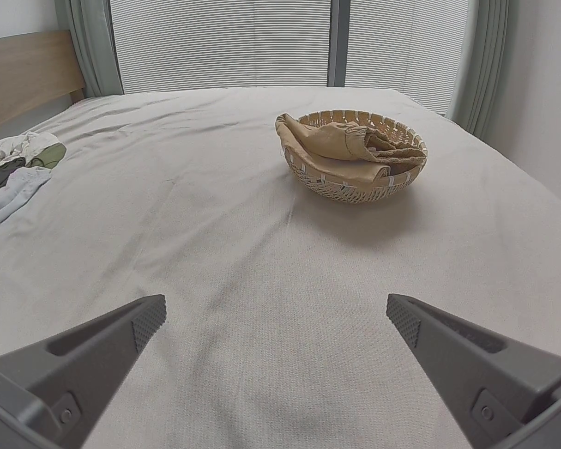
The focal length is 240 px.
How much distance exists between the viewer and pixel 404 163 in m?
0.333

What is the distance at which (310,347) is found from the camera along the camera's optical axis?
22.7cm

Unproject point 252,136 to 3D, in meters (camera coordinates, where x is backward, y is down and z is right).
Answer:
(-0.607, -0.233, -0.074)

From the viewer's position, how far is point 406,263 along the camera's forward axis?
0.297m

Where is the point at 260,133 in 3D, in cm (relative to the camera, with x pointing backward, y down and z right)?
(-62.3, -24.7, -5.5)

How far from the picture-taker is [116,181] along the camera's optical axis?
44.7cm

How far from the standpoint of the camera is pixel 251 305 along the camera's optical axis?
10.24 inches

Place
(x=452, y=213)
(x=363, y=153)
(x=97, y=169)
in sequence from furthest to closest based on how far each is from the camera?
(x=97, y=169), (x=452, y=213), (x=363, y=153)

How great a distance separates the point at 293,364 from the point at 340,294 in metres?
0.094

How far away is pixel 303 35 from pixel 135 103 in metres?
1.018

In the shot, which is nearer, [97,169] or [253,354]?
[253,354]

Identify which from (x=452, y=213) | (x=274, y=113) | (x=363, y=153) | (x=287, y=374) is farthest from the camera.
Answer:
(x=274, y=113)

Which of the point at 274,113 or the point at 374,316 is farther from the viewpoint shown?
the point at 274,113

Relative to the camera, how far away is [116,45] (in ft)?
3.435

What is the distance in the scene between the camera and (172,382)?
19.7cm

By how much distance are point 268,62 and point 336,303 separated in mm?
1403

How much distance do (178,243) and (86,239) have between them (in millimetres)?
171

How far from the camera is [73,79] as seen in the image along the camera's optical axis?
3.198 feet

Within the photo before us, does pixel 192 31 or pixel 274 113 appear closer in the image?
pixel 274 113

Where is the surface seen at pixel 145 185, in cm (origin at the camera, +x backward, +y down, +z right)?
(-43.4, -6.9, -27.1)

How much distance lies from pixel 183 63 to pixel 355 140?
1.398m

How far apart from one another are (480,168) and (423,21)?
1163 mm

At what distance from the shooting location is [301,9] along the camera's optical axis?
1012 mm
